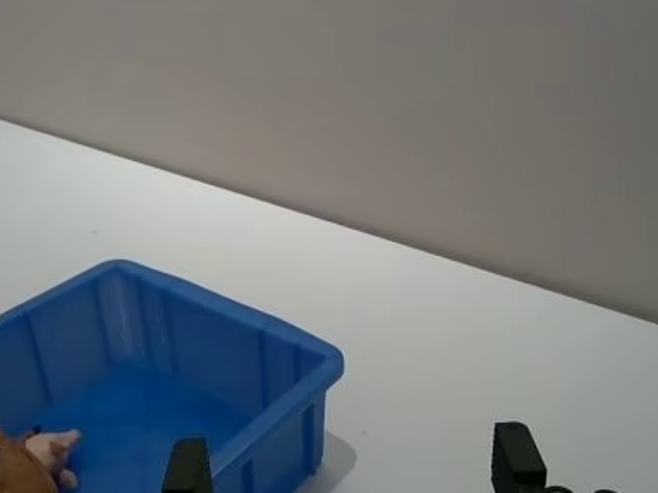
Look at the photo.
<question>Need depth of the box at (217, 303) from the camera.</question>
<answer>38.3 centimeters</answer>
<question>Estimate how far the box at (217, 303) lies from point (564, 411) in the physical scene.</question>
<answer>21.9 centimeters</answer>
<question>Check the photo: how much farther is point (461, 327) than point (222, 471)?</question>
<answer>20.6 centimeters</answer>
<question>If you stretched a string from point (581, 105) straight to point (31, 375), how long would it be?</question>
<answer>39.0 centimeters</answer>
